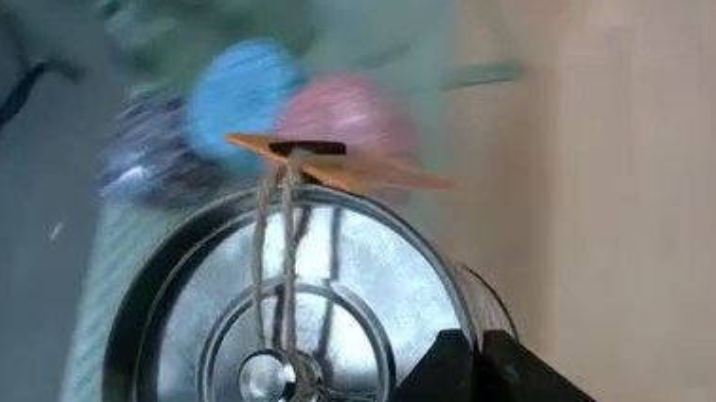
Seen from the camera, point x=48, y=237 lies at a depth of 215.1 cm.
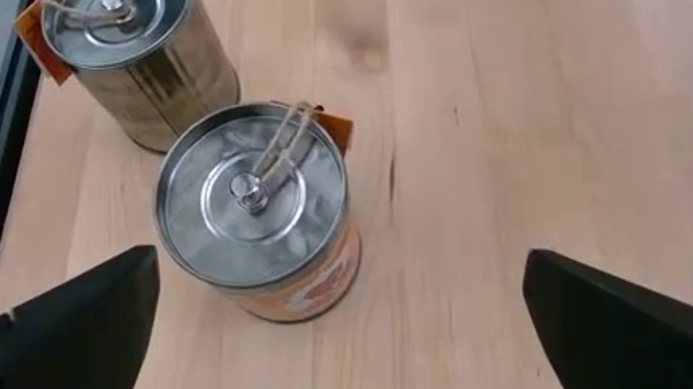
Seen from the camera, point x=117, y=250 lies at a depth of 28.6 cm.
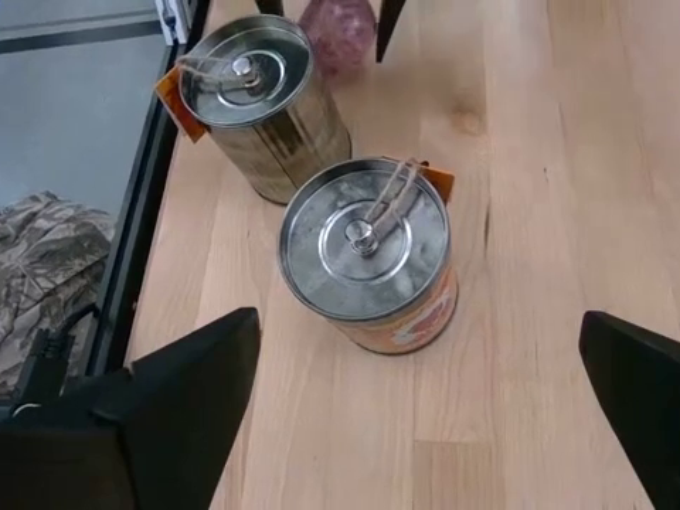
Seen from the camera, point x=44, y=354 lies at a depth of 28.3 cm.
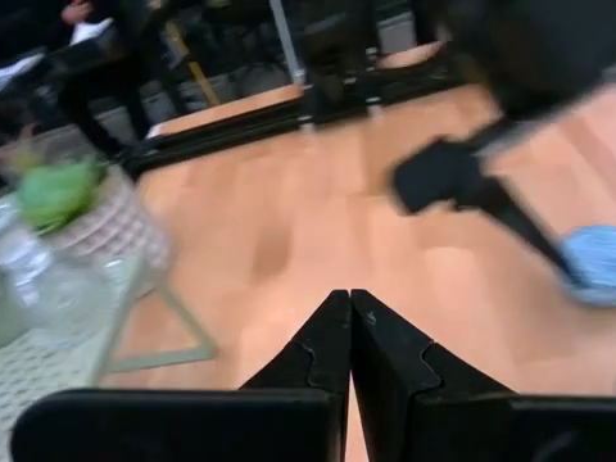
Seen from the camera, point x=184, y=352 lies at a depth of 42.4 cm.
